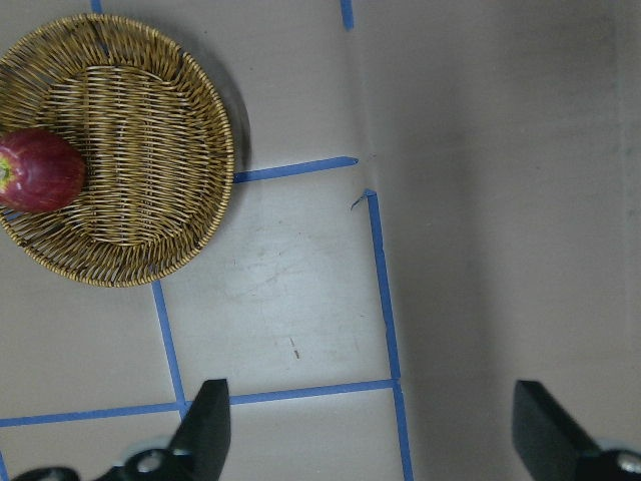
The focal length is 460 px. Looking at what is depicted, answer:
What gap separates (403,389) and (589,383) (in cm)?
19.0

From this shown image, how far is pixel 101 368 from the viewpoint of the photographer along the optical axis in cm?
51.0

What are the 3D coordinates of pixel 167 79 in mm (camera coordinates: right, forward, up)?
(-151, 446, 154)

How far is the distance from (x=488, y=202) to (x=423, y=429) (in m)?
0.249

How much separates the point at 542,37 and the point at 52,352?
59.5 cm

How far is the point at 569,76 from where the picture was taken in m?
0.428

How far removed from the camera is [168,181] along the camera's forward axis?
46.5cm

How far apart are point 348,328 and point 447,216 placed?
152 mm

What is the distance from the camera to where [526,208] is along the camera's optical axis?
17.76 inches

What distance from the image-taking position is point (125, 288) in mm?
493

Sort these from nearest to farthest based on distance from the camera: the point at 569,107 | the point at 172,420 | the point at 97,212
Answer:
the point at 569,107 → the point at 97,212 → the point at 172,420

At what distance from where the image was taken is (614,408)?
0.477 metres

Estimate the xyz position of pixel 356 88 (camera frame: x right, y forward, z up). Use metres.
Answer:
(0.030, 0.444, 0.145)

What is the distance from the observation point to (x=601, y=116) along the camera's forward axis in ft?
1.415

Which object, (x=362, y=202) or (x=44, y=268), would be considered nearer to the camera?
(x=362, y=202)

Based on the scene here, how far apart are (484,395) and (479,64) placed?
1.089ft

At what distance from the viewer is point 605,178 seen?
440 mm

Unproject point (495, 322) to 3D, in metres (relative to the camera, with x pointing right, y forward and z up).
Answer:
(0.173, 0.472, -0.084)

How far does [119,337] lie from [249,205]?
20.5cm

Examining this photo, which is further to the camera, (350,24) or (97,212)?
(97,212)

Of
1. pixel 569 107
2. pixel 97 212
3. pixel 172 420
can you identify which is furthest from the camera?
pixel 172 420

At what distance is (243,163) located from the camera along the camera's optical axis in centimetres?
46.3
